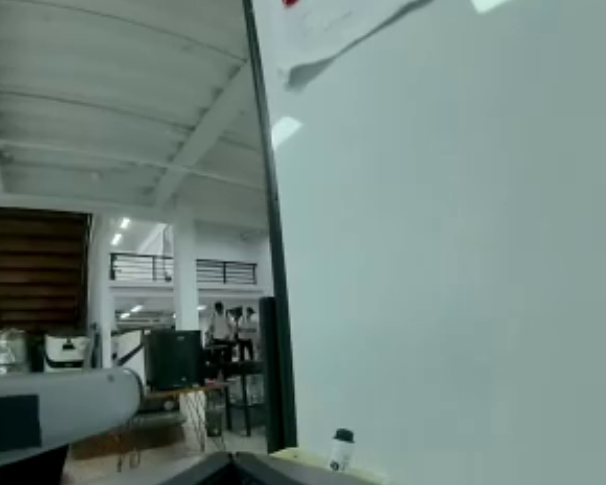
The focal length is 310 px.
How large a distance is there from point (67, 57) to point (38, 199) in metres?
1.615

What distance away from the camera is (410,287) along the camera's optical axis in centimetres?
24.0

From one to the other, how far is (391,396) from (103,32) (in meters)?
2.193

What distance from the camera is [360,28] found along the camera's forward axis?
30.5 centimetres

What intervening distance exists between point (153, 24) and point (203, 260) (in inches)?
96.79

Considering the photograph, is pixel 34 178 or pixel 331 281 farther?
pixel 34 178

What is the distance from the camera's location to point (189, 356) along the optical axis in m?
2.367

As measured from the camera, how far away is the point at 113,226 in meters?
3.191

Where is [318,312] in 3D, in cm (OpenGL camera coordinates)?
(1.6, -6.6, -30.0)

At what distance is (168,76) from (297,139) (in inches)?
82.54

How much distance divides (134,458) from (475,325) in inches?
111.54

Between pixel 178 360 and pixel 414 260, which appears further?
pixel 178 360

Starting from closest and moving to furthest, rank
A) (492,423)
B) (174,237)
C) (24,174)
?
(492,423) < (24,174) < (174,237)

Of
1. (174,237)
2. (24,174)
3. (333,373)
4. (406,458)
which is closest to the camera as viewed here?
(406,458)

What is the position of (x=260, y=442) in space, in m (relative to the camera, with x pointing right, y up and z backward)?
(-0.360, -1.905, -2.618)

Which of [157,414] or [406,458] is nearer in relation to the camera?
[406,458]

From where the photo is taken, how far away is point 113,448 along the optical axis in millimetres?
1999

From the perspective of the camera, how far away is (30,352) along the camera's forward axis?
8.328 feet

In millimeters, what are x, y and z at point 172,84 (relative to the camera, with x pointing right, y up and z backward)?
(-857, 1136, -2041)

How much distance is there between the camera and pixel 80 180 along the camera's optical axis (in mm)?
2669

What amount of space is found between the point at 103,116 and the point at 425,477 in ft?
9.000

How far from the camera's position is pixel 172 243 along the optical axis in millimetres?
3229

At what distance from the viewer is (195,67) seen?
1956mm
